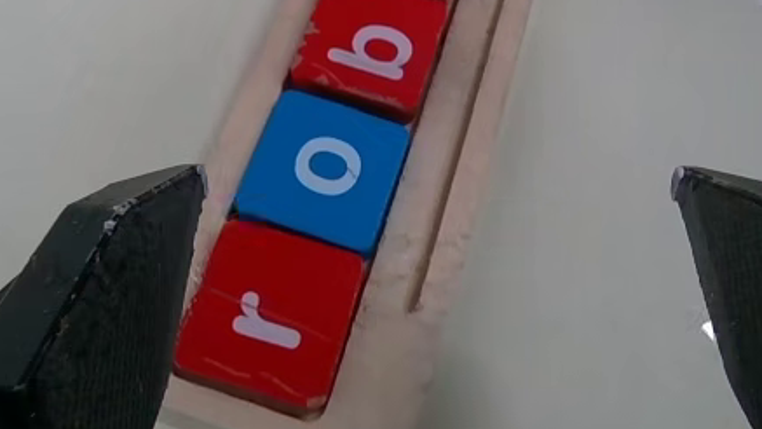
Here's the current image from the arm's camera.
the blue block @ column 321, row 173 width estimate - 0.031 metres
depth to the blue block @ column 321, row 173 - 0.146 metres
